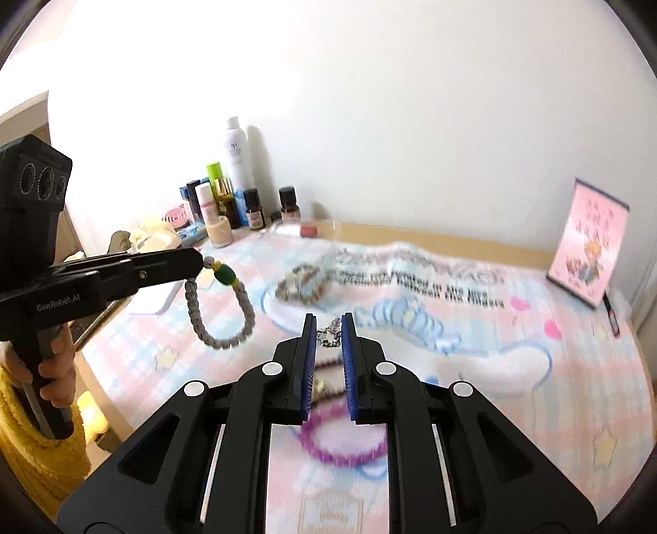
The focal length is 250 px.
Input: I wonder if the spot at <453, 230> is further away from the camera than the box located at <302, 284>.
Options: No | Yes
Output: Yes
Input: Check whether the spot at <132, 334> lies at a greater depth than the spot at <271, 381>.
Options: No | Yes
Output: Yes
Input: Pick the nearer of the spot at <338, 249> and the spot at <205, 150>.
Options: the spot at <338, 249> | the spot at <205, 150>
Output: the spot at <338, 249>
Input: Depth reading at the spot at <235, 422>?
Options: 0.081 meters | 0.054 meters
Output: 0.054 meters
